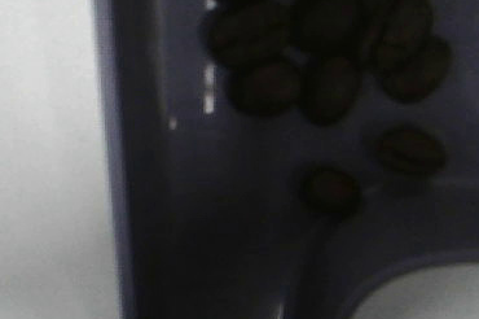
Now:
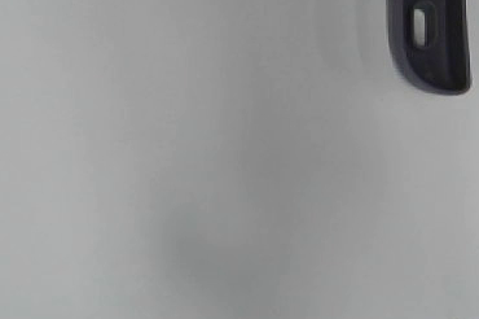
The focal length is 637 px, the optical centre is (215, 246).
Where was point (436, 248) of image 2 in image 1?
out of view
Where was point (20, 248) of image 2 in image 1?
out of view
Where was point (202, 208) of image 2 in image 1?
out of view
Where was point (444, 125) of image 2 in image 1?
out of view
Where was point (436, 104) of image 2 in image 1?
out of view
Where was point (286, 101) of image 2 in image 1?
out of view
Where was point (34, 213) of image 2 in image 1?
out of view
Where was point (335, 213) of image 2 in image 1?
out of view
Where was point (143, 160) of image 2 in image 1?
out of view
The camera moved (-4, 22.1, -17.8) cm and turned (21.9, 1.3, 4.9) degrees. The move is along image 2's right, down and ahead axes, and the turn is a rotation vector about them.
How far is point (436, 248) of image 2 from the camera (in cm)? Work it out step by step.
In image 1: out of view, so can't triangulate
Depth ≈ 30.0 cm
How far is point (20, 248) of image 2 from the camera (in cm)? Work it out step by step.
In image 1: out of view, so can't triangulate
Depth ≈ 30.8 cm
